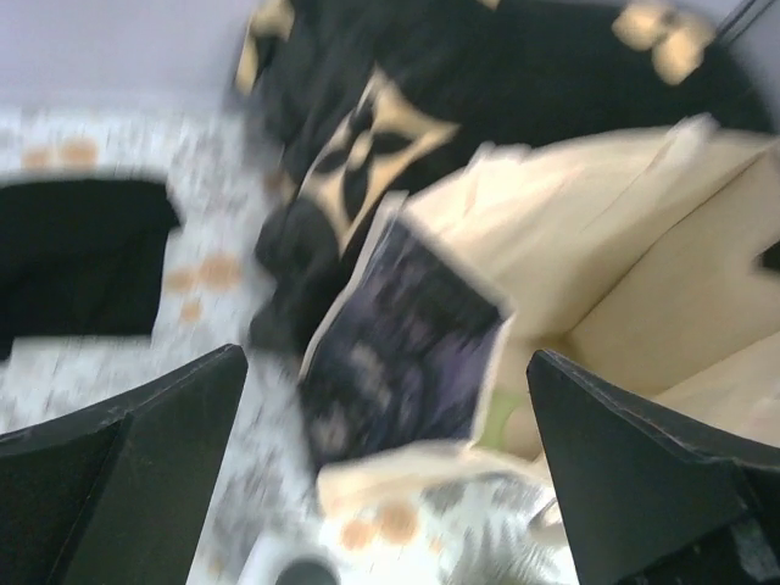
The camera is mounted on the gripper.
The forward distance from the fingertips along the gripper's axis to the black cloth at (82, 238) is twenty-six centimetres.
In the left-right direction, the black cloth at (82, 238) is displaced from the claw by thirty centimetres left.
